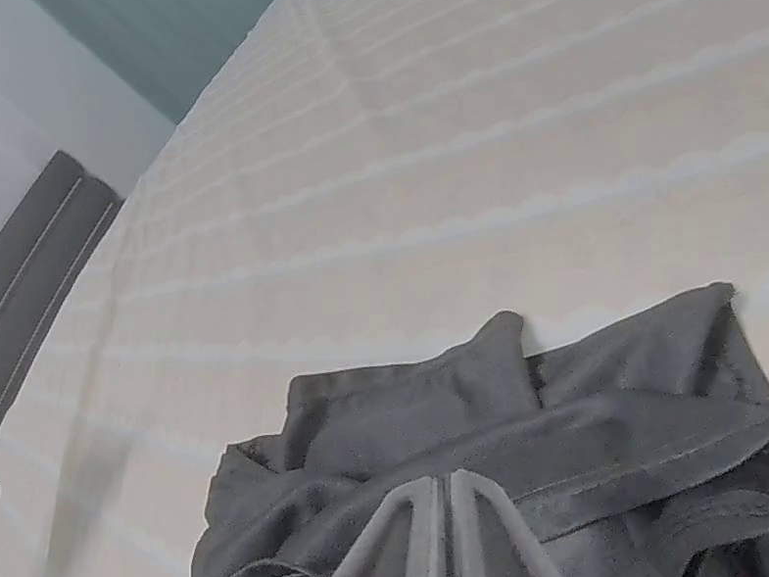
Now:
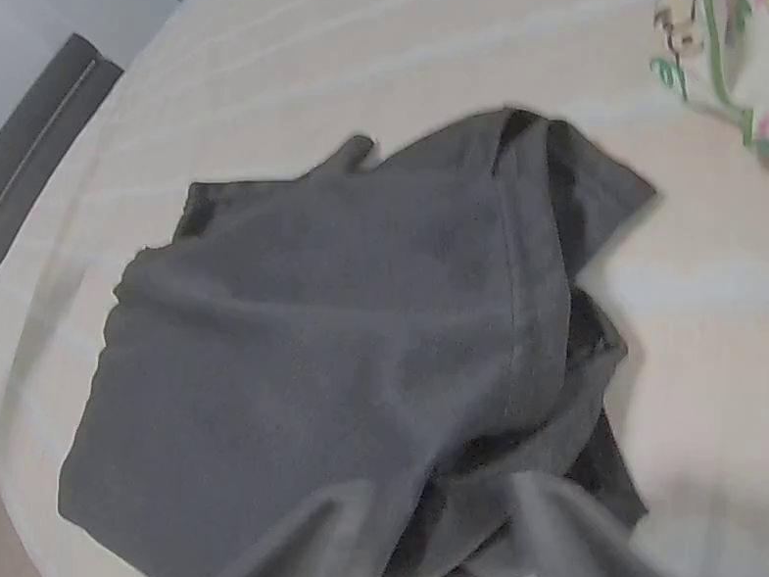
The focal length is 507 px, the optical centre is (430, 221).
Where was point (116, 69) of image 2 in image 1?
[108, 190]
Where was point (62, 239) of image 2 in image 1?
[86, 399]
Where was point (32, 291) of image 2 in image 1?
[57, 459]
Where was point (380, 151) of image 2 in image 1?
[538, 332]
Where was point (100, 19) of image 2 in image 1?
[83, 134]
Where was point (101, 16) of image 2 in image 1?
[84, 131]
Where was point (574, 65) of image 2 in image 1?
[756, 221]
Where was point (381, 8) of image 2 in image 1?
[466, 144]
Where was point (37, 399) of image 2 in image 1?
out of view
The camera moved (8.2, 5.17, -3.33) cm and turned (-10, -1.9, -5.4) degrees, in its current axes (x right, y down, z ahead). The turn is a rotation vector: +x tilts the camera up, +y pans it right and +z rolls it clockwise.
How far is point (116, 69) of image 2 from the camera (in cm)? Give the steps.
Same point in image 1: (108, 190)
Lens distortion: too large to triangulate
Depth ~ 203.8 cm
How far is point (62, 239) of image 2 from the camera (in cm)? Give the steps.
Same point in image 1: (86, 399)
Lens distortion: too large to triangulate
Depth ~ 55.1 cm
